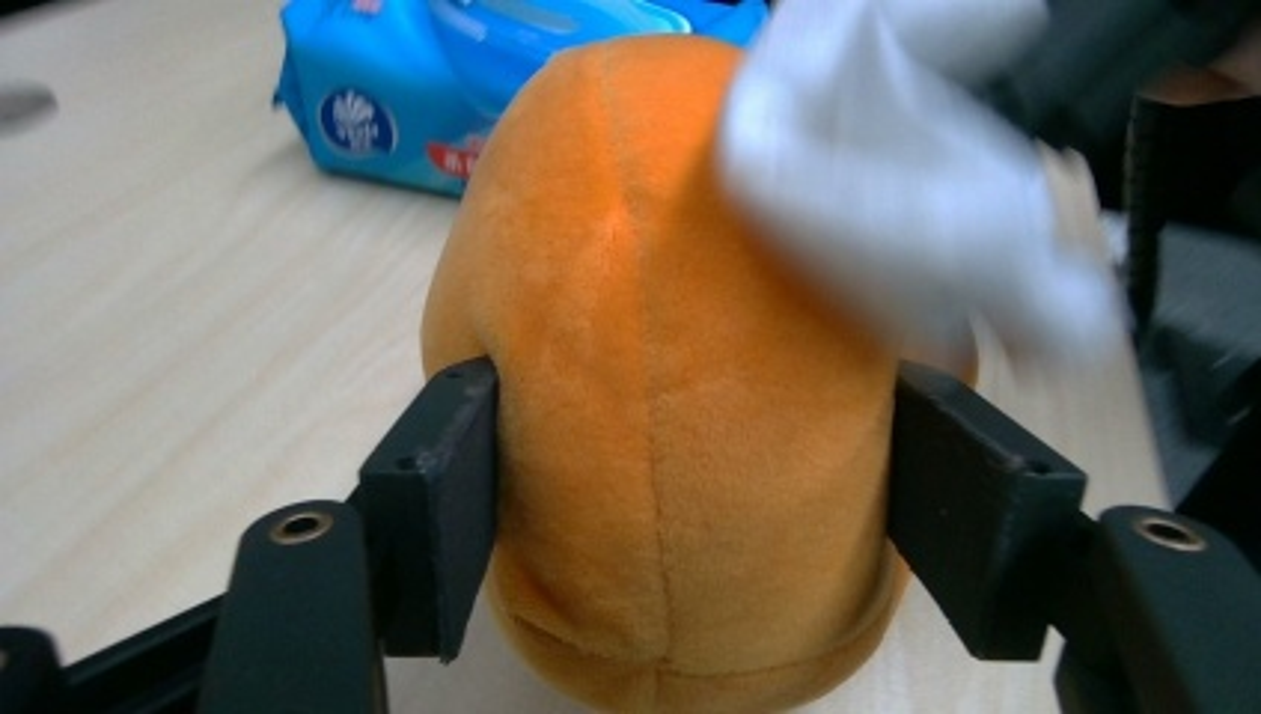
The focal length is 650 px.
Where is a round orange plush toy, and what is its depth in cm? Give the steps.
Location: (697, 572)
Opposite edges: (501, 428), (862, 327)
Size in pixels = √((862 − 501)² + (428 − 327)²) = 375 px
Physical size ≈ 4.8 cm
Depth = focal length × physical size / size in pixels = 650 × 4.8 / 375 = 8.3 cm
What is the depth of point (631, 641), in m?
0.083
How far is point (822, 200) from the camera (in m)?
0.064
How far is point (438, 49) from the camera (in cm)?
24.4
